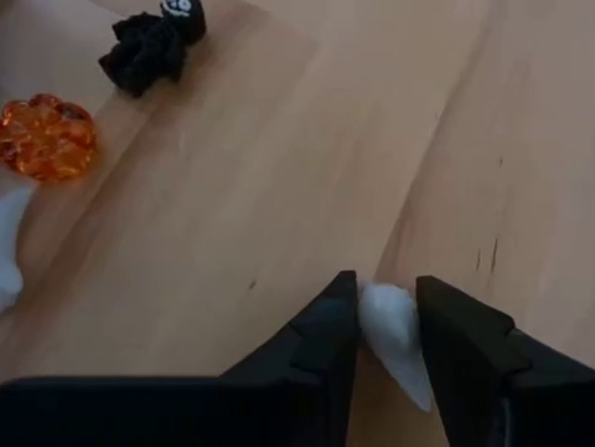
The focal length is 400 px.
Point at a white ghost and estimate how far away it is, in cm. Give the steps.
Position in the image: (393, 335)
Edges: (374, 351), (419, 342)
Apparent span = √((419 − 374)² + (351 − 342)²) = 46 px
Actual span ≈ 1.1 cm
Depth = focal length × actual span / apparent span = 400 × 1.1 / 46 = 9.6 cm
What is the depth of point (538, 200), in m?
0.114
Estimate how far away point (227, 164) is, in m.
0.103
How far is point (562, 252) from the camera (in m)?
0.111
